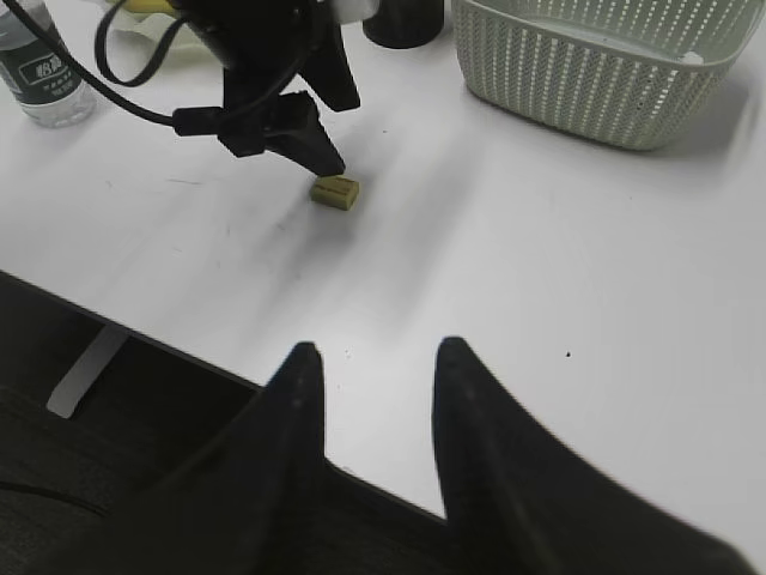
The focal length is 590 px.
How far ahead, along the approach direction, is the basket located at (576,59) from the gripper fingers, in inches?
12.0 inches

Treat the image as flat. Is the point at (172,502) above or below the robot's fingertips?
Below

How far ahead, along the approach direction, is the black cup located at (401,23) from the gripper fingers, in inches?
17.5 inches

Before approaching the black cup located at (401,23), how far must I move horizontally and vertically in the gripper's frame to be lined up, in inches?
1.1 inches right, then 2.1 inches up

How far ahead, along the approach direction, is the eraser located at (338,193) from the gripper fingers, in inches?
12.0 inches

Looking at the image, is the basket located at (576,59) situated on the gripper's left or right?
Right

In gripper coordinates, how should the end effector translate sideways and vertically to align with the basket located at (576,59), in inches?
5.3 inches right, then 1.4 inches up

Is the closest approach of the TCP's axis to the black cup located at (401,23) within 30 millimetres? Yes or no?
No

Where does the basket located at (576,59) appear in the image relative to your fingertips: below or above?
Above

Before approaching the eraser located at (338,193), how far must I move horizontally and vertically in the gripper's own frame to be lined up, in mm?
24 millimetres left, then 53 millimetres down

